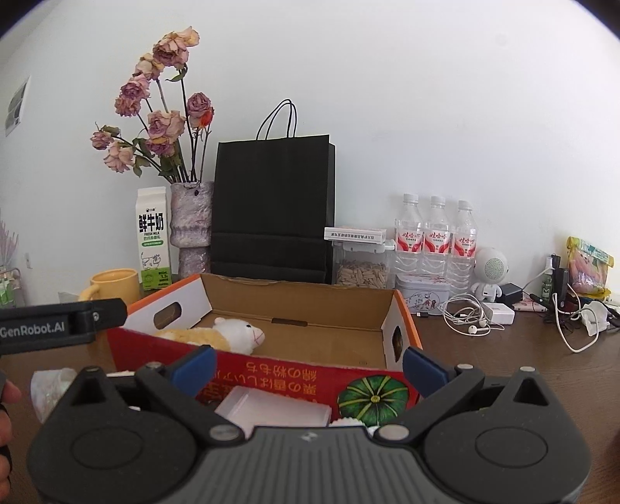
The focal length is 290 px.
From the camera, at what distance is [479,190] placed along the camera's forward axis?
55.9 cm

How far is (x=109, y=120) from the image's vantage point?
707 millimetres

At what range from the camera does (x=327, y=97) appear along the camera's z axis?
1.894 ft

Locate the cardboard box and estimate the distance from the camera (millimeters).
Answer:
(294, 298), 451 millimeters

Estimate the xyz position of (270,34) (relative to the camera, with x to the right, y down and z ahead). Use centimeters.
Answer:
(-10.7, -64.9, 55.2)

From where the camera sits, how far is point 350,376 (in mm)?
216

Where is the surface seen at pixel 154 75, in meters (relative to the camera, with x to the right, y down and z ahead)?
(-0.347, -0.454, 0.449)

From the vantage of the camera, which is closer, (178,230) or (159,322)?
(159,322)

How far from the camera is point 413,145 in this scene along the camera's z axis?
569mm

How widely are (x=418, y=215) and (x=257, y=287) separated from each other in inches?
14.55

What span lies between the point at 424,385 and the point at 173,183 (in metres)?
0.642

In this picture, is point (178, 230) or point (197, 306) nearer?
point (197, 306)

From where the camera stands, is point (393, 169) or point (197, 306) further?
point (393, 169)

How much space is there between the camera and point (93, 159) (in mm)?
756

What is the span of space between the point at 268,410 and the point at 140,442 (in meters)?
0.173

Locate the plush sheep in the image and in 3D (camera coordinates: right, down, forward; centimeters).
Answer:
(216,335), at (-9.9, 5.9, 29.1)

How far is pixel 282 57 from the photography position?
0.566 m

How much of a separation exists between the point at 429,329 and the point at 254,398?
34.5 cm

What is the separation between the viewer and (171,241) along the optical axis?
60.9 cm

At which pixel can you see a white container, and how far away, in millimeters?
(271, 407), 209 millimeters
